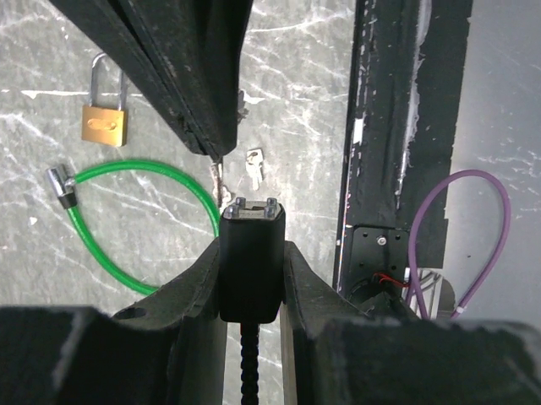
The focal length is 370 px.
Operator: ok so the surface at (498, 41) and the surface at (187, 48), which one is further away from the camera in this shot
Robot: The surface at (498, 41)
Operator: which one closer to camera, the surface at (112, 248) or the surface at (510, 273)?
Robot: The surface at (510, 273)
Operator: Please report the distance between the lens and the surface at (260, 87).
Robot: 44.9 centimetres
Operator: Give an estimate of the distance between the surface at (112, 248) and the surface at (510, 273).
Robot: 53.2 centimetres
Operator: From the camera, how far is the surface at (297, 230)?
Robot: 47.9 centimetres
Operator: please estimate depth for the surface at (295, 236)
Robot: 48.1 centimetres
